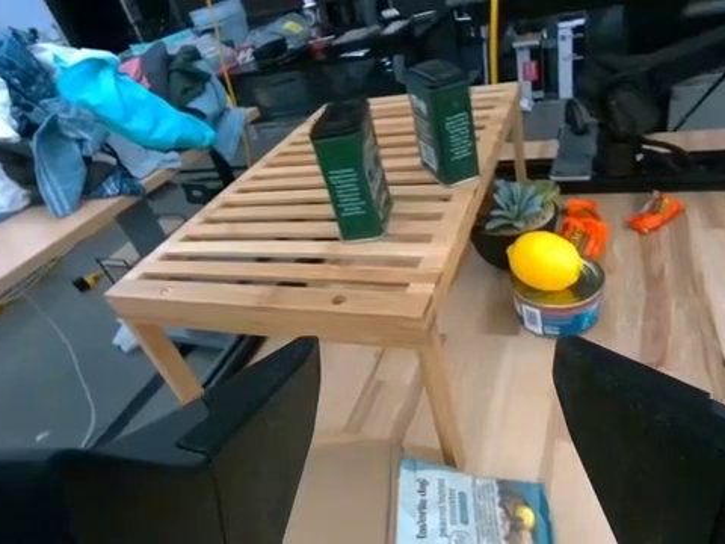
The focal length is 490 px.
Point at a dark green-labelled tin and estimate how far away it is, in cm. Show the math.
Position in the image: (440, 98)
Endpoints: (433, 61), (456, 183)
Apparent size = √((456 − 433)² + (183 − 61)²) = 124 px
Physical size ≈ 9.3 cm
Distance = focal length × physical size / apparent size = 490 × 9.3 / 124 = 36.8 cm
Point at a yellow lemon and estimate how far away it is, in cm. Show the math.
Position in the image: (544, 256)
Endpoints: (509, 261), (582, 261)
Apparent size = 582 − 509 = 73 px
Physical size ≈ 6.4 cm
Distance = focal length × physical size / apparent size = 490 × 6.4 / 73 = 43.0 cm
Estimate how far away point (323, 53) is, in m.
1.90
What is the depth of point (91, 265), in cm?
265.2
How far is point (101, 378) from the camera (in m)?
1.82
